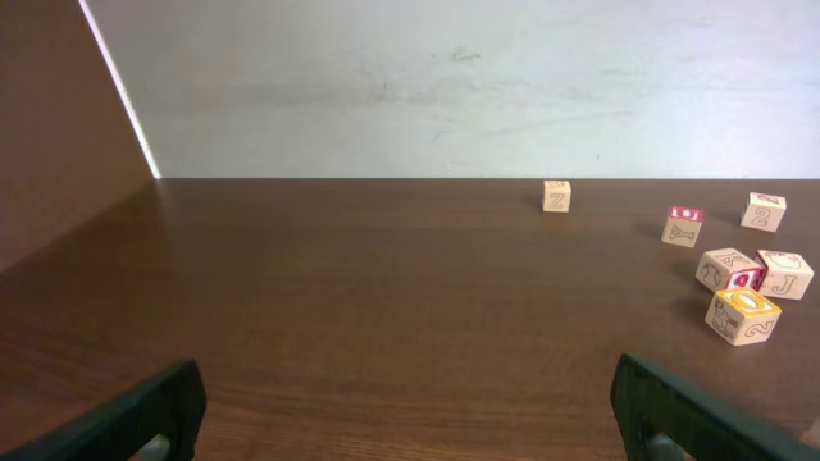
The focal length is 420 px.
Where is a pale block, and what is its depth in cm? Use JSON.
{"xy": [741, 315], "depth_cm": 30.2}
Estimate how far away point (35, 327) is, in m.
0.382
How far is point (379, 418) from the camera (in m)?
0.277
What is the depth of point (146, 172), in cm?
69.2
